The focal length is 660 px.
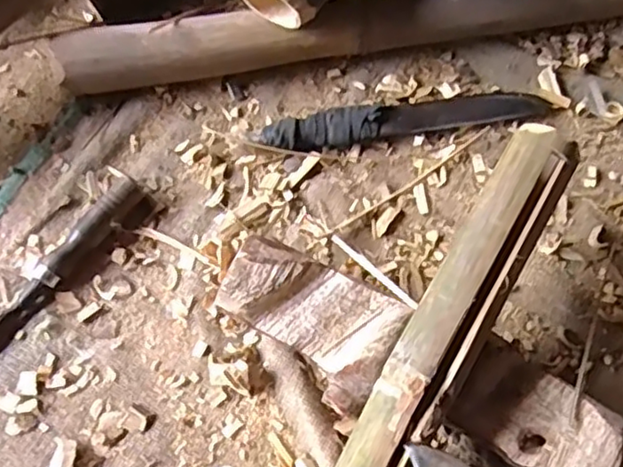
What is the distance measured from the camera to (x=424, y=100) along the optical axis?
613 mm

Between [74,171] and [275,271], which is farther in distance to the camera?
[74,171]

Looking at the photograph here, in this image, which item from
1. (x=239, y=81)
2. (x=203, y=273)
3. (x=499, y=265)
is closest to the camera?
(x=499, y=265)

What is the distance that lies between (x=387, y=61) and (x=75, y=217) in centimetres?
31.5

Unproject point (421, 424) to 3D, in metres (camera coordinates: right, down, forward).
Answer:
(0.074, 0.129, 0.441)

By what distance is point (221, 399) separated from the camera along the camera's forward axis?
0.530 metres

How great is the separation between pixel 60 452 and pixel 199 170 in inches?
10.01

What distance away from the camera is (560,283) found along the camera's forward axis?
55.9 cm

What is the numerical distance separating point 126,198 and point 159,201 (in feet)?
0.096

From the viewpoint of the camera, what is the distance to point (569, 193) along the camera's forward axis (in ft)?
1.918

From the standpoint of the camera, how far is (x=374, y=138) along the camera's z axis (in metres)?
0.595

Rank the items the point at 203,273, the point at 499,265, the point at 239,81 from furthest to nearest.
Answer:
the point at 239,81 > the point at 203,273 > the point at 499,265

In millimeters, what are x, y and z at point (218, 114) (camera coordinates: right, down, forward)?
(-84, -108, 612)

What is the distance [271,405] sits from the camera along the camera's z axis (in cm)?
52.7

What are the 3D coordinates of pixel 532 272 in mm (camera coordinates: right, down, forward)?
(190, 33, 562)

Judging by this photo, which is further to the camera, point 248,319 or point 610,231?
point 610,231

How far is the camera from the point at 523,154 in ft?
1.595

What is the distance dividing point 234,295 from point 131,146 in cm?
19.0

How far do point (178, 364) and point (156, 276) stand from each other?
0.077 meters

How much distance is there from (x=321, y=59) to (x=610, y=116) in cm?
27.3

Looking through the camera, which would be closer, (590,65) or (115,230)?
(115,230)

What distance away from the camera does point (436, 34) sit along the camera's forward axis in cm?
60.3

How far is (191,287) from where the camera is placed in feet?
1.824
